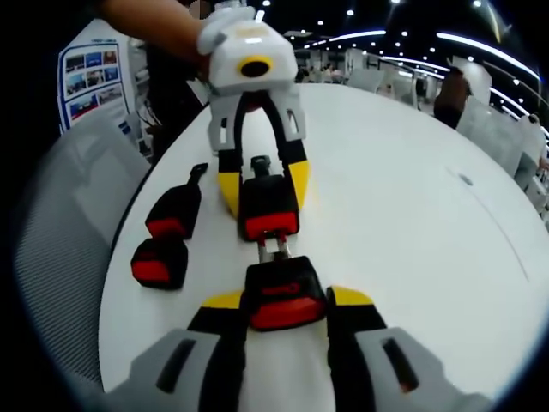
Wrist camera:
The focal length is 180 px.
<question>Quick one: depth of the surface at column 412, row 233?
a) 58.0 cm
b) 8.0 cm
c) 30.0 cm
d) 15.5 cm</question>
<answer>d) 15.5 cm</answer>
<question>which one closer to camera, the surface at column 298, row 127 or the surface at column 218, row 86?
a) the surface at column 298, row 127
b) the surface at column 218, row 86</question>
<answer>b) the surface at column 218, row 86</answer>
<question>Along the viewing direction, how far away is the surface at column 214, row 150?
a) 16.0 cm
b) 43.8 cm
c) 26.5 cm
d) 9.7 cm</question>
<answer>a) 16.0 cm</answer>
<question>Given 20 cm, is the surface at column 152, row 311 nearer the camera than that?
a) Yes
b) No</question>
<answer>a) Yes</answer>
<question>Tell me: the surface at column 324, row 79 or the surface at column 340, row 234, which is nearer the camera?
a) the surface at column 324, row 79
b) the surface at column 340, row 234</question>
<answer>b) the surface at column 340, row 234</answer>
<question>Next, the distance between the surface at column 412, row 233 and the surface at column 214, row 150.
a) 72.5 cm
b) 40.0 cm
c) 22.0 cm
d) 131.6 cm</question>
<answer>c) 22.0 cm</answer>
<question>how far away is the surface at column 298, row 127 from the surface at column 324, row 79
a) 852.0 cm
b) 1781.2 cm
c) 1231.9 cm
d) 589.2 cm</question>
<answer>d) 589.2 cm</answer>
